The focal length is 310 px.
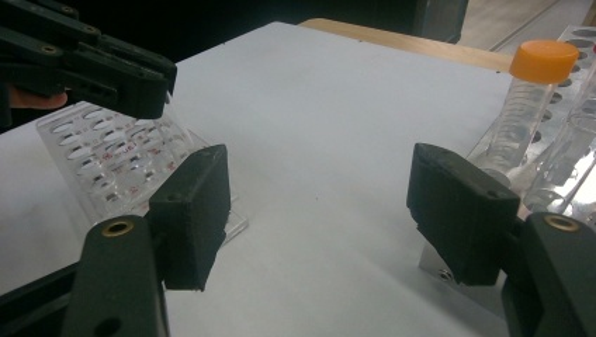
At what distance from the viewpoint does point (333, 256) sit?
207 millimetres

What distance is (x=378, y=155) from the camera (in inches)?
10.94

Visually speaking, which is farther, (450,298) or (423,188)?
(450,298)

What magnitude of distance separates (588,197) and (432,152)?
0.336 ft

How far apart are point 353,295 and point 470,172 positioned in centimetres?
13.5

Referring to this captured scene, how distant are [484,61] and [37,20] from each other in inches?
18.99

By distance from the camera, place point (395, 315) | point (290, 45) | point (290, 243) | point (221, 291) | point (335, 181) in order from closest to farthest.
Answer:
1. point (395, 315)
2. point (221, 291)
3. point (290, 243)
4. point (335, 181)
5. point (290, 45)

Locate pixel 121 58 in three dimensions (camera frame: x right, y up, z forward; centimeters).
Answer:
(-9.0, 5.6, 15.5)

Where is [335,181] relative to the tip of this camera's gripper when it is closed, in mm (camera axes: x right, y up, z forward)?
(23, -5, 147)

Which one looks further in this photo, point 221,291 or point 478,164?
point 221,291

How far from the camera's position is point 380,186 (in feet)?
0.820

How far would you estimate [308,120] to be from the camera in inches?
13.05

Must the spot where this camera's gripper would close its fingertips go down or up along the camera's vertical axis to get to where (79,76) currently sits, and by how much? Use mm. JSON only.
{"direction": "up", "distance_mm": 49}

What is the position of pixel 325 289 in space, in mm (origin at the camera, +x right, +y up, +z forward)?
(17, -76, 191)

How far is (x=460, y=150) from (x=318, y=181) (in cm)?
12.9

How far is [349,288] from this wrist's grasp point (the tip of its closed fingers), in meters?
0.106

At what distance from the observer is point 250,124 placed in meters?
0.337

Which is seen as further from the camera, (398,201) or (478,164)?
(398,201)

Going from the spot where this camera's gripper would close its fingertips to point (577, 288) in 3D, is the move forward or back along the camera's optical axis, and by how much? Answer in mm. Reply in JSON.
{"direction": "back", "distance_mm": 66}

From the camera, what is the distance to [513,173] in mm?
148

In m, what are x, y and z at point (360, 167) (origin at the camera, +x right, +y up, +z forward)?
(0.055, 0.001, 0.268)

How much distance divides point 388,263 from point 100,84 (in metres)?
0.191

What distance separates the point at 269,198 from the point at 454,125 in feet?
0.636

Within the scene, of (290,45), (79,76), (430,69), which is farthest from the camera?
(290,45)

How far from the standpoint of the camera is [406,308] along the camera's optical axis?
0.177 meters

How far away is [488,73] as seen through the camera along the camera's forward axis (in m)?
0.363

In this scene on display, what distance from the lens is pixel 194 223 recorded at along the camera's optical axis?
6.8 centimetres
